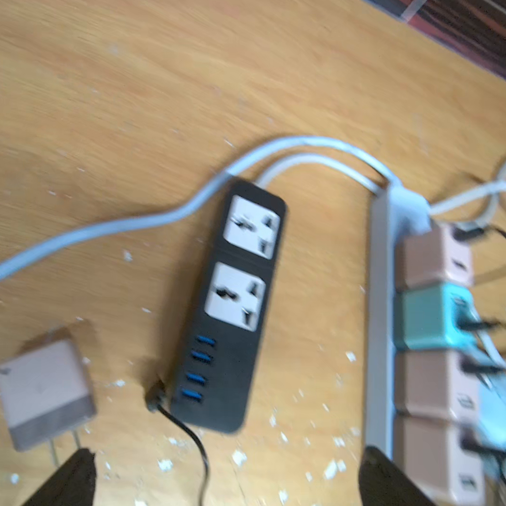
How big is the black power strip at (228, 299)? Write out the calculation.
True size ≈ 15.5 cm
Edge pixels: (202, 426), (253, 184)
Apparent size = sqrt((253 - 202)^2 + (426 - 184)^2) = 247 px
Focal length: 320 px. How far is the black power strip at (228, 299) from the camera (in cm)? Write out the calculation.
Depth = focal length * true size / apparent size = 320 * 15.5 / 247 = 20.1 cm
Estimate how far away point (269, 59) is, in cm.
30.6
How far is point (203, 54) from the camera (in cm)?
28.3
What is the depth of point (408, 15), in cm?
39.7
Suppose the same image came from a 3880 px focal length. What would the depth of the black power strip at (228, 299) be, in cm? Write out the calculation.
Depth = focal length * true size / apparent size = 3880 * 15.5 / 247 = 243.5 cm
